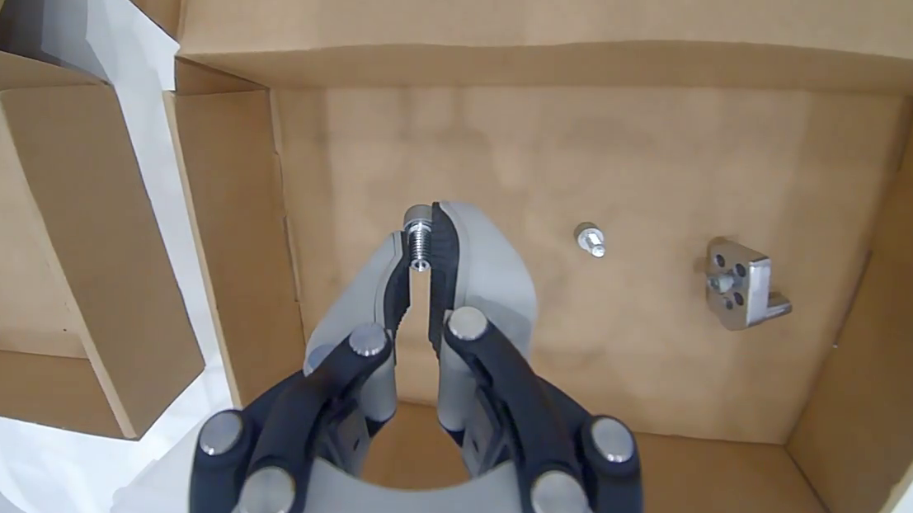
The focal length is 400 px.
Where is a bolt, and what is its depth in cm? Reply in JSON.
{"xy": [419, 217], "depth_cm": 12.7}
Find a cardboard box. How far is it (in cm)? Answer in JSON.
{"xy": [657, 30], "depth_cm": 11.4}
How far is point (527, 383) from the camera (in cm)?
7.7
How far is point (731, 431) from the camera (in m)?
0.225
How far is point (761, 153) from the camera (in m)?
0.176
